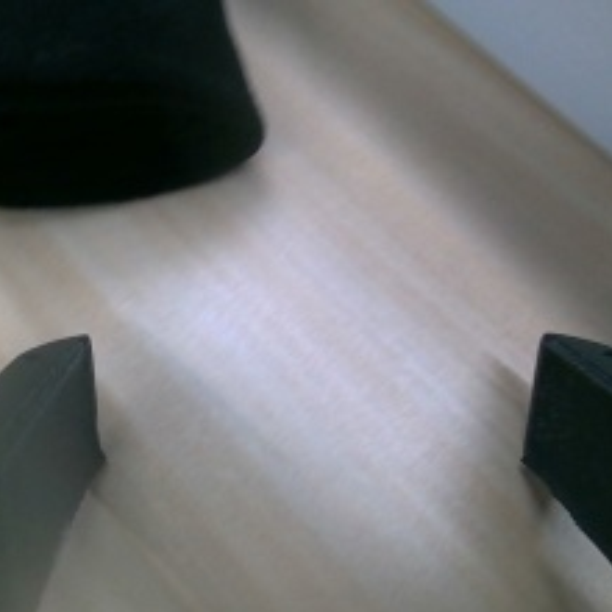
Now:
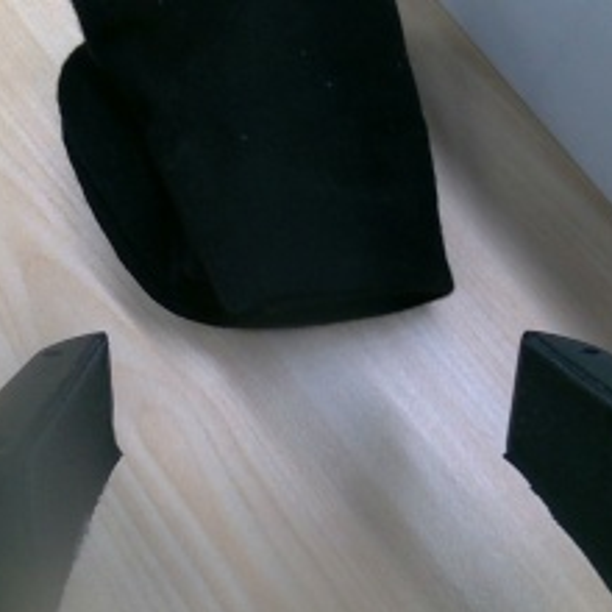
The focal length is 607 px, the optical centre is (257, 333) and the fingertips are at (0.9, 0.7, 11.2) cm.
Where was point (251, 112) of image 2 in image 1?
out of view
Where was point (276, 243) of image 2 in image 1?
out of view
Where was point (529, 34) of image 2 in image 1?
out of view
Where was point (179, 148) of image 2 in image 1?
out of view
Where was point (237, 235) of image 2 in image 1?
out of view
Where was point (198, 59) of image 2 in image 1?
out of view
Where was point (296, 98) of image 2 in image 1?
out of view
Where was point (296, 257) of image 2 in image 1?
out of view
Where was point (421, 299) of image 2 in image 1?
[230, 149]
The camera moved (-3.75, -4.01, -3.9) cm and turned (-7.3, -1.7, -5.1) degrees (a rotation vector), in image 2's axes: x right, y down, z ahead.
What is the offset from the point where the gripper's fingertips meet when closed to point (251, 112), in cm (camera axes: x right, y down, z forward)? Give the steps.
Match in image 1: out of view, so can't triangulate
Depth ≈ 12.6 cm
Right of the camera = (x − centre x) × depth / focal length = (251 − 257) × 12.6 / 607 = -0.1 cm
Down from the camera = (y − centre y) × depth / focal length = (112 − 333) × 12.6 / 607 = -4.6 cm
Offset = (right, down, depth) − fingertips = (-0.1, -4.6, 12.6) − (0.9, 0.7, 11.2) = (-1.0, -5.3, 1.4) cm
Between the fingers? no
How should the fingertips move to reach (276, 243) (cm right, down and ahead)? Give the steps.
Match in image 1: out of view, so can't triangulate
Depth ≈ 11.9 cm
Right of the camera = (x − centre x) × depth / focal length = (276 − 257) × 11.9 / 607 = 0.4 cm
Down from the camera = (y − centre y) × depth / focal length = (243 − 333) × 11.9 / 607 = -1.8 cm
Offset = (right, down, depth) − fingertips = (0.4, -1.8, 11.9) − (0.9, 0.7, 11.2) = (-0.5, -2.5, 0.7) cm
Between the fingers? no
